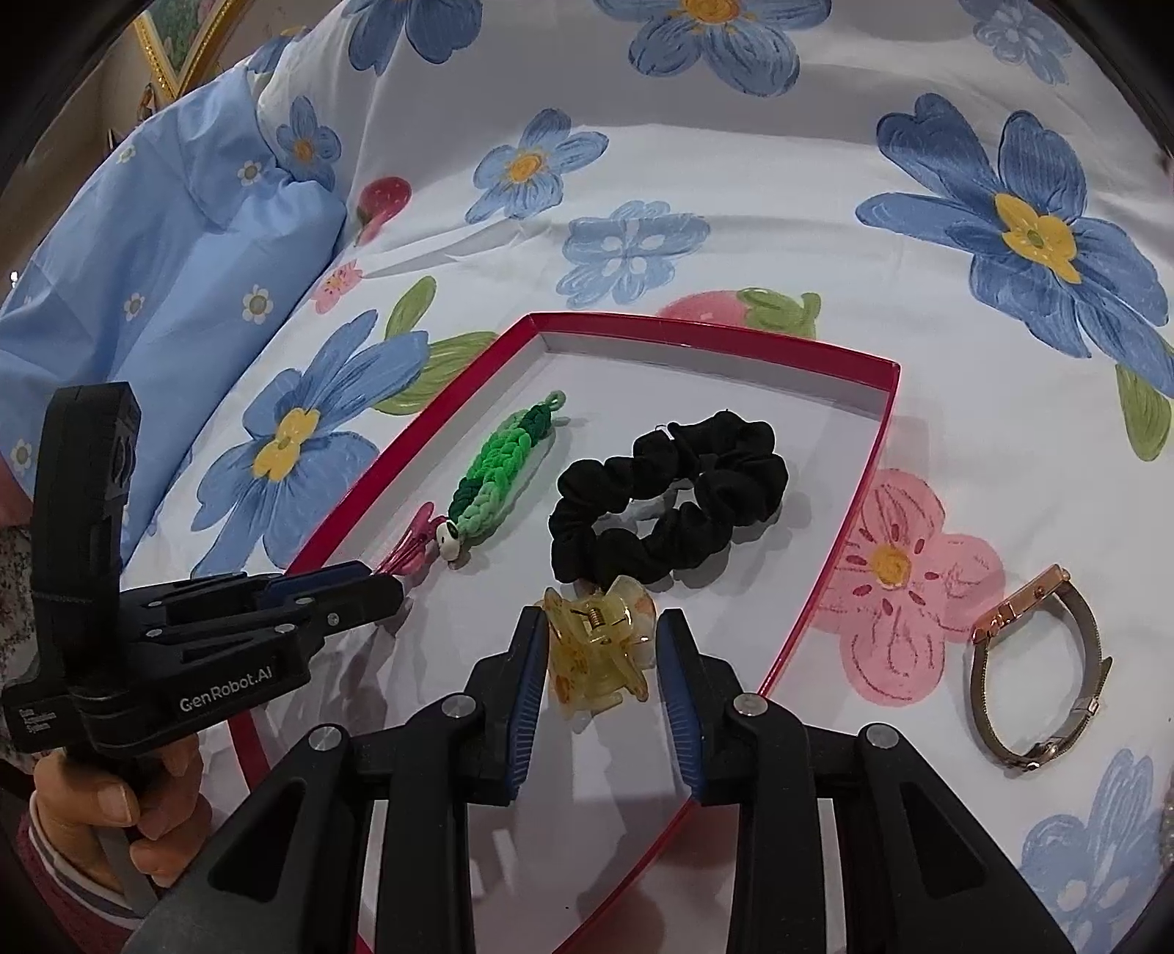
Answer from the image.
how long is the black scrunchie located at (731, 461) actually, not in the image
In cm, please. 8.5cm
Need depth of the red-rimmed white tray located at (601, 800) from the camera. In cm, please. 11.5cm
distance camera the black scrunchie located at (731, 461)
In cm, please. 14.6cm
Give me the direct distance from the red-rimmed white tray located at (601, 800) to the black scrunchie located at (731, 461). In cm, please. 11.6cm
